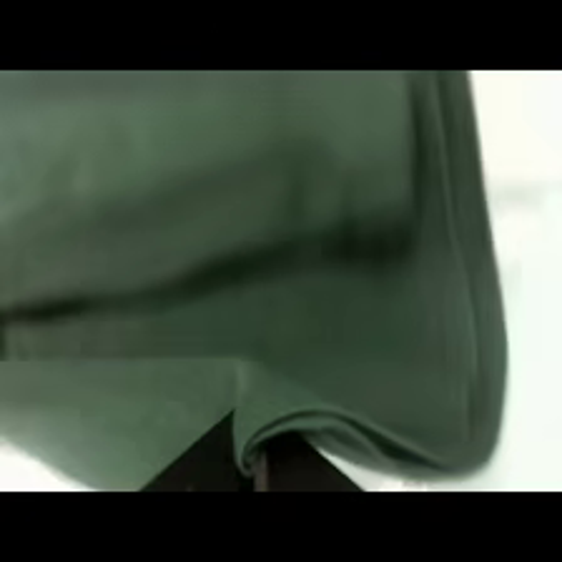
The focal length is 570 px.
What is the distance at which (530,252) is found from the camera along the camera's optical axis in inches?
7.82

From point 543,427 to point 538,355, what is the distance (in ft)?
0.09

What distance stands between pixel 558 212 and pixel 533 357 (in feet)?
0.17

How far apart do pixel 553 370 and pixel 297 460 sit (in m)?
0.11

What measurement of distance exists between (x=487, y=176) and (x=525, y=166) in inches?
0.48

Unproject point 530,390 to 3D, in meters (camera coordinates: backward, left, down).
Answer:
(-0.212, -0.106, 0.029)

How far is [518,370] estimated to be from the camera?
0.701ft

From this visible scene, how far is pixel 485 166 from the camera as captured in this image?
0.656ft

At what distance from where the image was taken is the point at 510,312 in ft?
0.69

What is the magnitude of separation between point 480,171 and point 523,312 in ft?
0.17

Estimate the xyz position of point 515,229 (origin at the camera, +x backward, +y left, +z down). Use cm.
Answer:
(-20.0, -9.4, -2.9)

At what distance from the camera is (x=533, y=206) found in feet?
0.64

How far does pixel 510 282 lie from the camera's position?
206mm

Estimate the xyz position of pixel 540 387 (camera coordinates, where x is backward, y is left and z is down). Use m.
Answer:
(-0.209, -0.108, 0.027)

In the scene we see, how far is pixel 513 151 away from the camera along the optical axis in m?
0.19

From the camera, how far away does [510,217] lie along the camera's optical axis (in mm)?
199

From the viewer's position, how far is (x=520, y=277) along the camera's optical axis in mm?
203
